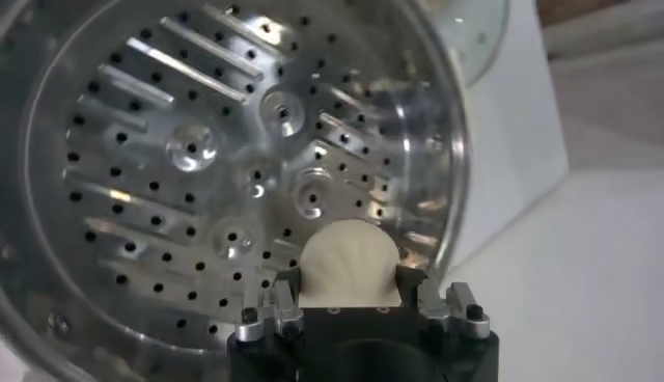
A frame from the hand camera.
What's the distance to the point at (53,324) from the camera position?
7.5 inches
Estimate depth: the point at (366,131).
12.1 inches
Which of the point at (499,189) and the point at (248,360) is at the greater distance from the camera?
The point at (499,189)
Estimate how far the point at (248,360) lies from the point at (366,131) in the physical scene.
8.7 inches
Tell me how far into the scene the point at (73,52) sits, measured from the camera.
7.9 inches
